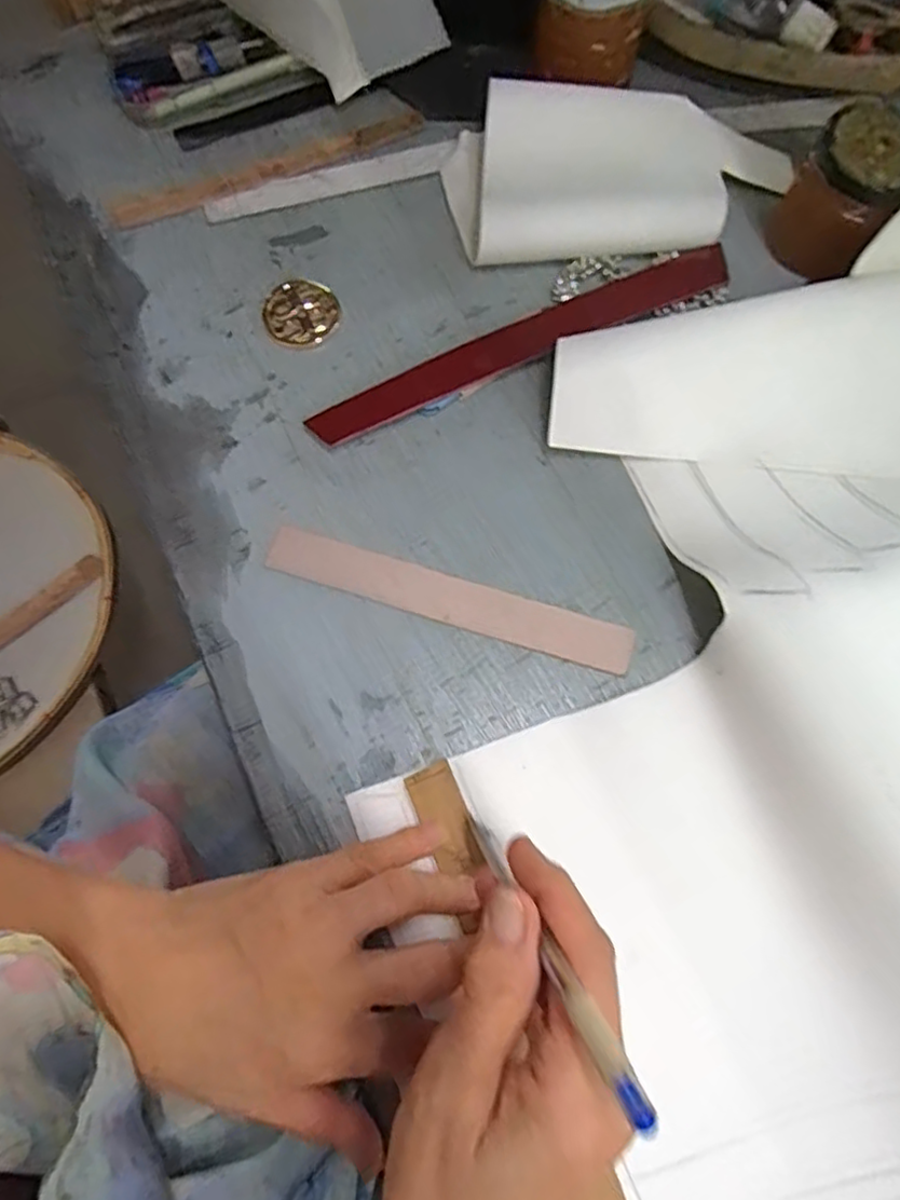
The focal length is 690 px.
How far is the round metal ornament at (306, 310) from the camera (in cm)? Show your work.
Opposite edges: (261, 313), (341, 313)
Actual size ≈ 4.8 cm
Size in the image = 341 - 261 = 80 px
Distance = focal length · actual size / size in the image = 690 · 4.8 / 80 = 41.4 cm
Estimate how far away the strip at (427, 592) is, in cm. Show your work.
Opposite edges: (270, 545), (632, 655)
Actual size ≈ 19.7 cm
Size in the image = √((632 - 270)² + (655 - 545)²) = 378 px
Distance = focal length · actual size / size in the image = 690 · 19.7 / 378 = 36.0 cm
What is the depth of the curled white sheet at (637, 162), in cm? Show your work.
Opposite edges: (440, 172), (794, 172)
Actual size ≈ 21.7 cm
Size in the image = 794 - 440 = 354 px
Distance = focal length · actual size / size in the image = 690 · 21.7 / 354 = 42.3 cm
